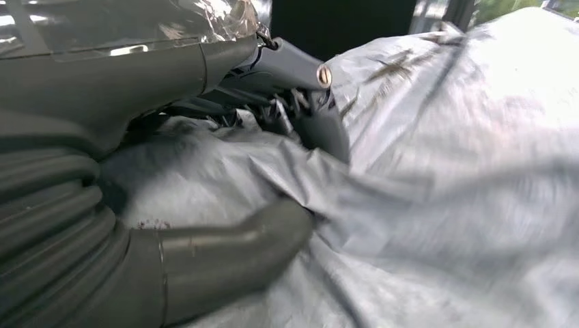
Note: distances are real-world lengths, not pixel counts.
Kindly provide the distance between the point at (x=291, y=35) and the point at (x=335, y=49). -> Roughly 0.050 m.
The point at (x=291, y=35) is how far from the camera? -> It's about 0.312 m away.
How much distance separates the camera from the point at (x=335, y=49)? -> 0.306 m, roughly.
